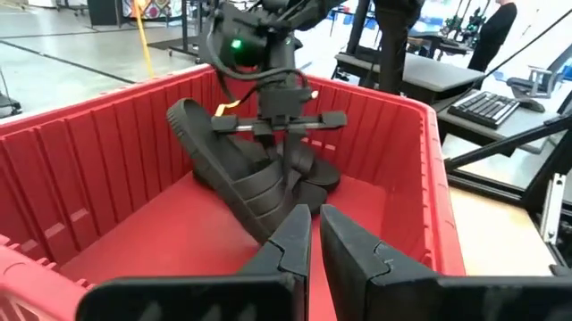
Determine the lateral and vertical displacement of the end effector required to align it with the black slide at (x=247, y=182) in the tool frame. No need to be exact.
Left by 6 centimeters / down by 8 centimeters.
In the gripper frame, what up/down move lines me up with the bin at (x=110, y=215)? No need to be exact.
Down by 16 centimeters.
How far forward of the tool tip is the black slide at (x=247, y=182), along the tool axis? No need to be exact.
Around 22 centimeters.
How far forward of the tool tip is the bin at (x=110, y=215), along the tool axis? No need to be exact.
Around 27 centimeters.
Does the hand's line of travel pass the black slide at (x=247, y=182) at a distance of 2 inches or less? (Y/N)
N.
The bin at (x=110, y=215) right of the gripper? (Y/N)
N.
